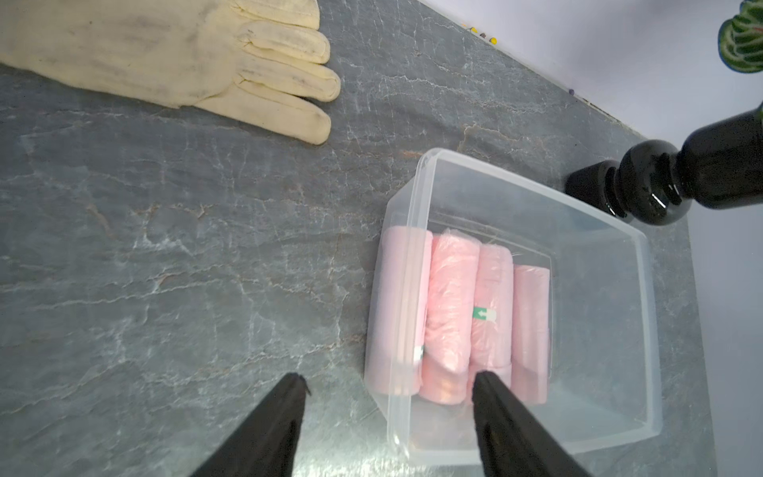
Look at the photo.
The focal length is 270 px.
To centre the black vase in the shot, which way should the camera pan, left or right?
right
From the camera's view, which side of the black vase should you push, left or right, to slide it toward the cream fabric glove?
right
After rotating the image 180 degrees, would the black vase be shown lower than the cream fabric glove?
no
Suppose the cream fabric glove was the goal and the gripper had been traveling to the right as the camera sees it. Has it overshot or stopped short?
overshot
